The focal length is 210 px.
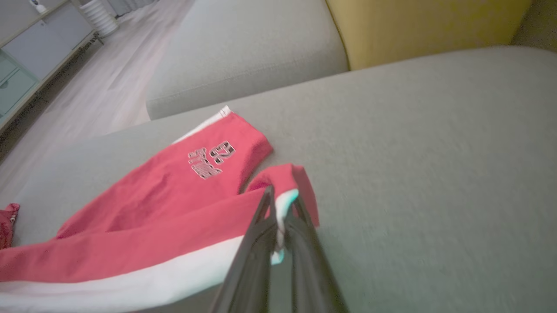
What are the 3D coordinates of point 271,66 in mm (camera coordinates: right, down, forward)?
(-17, -250, 495)

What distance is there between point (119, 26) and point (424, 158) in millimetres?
3807

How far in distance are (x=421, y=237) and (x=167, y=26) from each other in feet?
8.704

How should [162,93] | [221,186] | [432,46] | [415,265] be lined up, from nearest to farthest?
[415,265]
[221,186]
[432,46]
[162,93]

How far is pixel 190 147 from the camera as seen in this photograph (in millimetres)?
316

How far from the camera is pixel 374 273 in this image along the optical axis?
181 millimetres

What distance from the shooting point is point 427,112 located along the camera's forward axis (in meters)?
0.256

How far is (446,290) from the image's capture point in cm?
16.3

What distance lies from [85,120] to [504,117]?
1964 millimetres

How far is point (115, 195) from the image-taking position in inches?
11.23

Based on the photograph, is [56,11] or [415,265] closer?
[415,265]

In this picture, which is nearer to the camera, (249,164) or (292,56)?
(249,164)

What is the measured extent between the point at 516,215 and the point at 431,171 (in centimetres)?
7.5

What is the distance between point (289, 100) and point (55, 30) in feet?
9.513

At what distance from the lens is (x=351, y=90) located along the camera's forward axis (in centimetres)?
31.6

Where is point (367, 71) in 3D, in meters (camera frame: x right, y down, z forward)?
(0.142, -0.165, 0.339)

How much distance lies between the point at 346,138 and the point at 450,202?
0.124 m

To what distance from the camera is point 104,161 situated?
1.274 feet

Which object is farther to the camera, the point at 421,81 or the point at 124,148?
the point at 124,148

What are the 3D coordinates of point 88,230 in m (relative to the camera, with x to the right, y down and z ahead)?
(-0.229, 0.068, 0.251)

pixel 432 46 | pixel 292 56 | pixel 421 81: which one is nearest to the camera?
pixel 421 81

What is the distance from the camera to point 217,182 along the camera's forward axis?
0.865 feet

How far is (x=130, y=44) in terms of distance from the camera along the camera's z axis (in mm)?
2056
